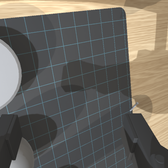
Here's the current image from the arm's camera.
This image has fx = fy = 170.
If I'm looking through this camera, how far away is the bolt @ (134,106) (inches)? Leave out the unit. 13.5
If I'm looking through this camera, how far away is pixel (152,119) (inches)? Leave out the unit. 15.2
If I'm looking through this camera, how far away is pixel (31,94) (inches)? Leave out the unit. 9.0
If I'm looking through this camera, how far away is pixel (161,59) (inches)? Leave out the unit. 14.7
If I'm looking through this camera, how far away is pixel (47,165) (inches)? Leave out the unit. 10.2
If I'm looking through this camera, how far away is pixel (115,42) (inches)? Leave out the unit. 11.7
